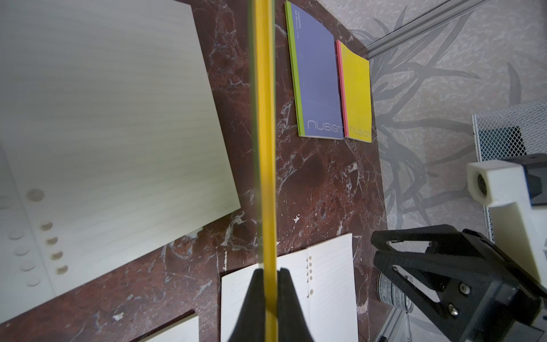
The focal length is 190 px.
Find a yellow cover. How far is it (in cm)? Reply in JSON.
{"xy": [354, 70], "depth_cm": 47.3}
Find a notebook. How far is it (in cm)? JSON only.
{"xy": [320, 266], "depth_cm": 31.7}
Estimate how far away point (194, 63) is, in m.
0.200
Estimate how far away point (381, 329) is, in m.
0.476
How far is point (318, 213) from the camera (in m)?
0.337
